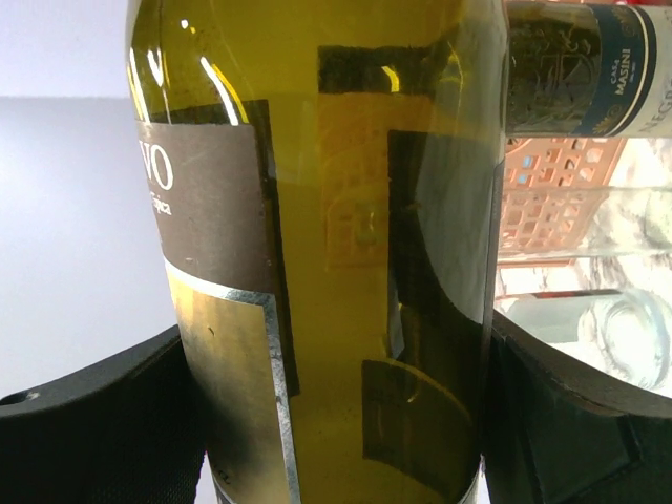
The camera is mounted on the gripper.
The difference in camera distance, point (x=642, y=76) minus point (x=213, y=439), is 130 millimeters.
Straight-line distance, point (x=642, y=76) to point (x=475, y=20): 220 millimeters.
From point (x=358, y=375) to point (x=559, y=380) it is 38 millimeters.
In the comparison between point (x=444, y=434) and point (x=475, y=20), the closer to the camera is point (x=475, y=20).
A string stretched from point (x=444, y=434) to point (x=213, y=439) would measure 49 millimeters.
